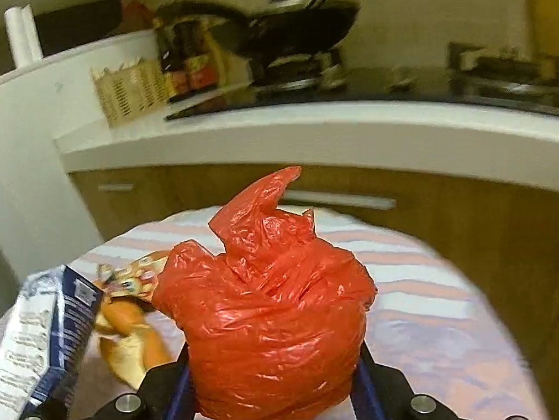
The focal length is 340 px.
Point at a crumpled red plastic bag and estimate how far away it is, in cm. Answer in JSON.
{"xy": [272, 323], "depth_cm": 10.0}
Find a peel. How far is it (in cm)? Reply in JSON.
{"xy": [131, 339], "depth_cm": 24.7}
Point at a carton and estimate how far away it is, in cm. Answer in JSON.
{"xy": [40, 340], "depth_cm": 16.1}
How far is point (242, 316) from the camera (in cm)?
10.2
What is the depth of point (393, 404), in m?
0.077
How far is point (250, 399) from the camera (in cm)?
9.4
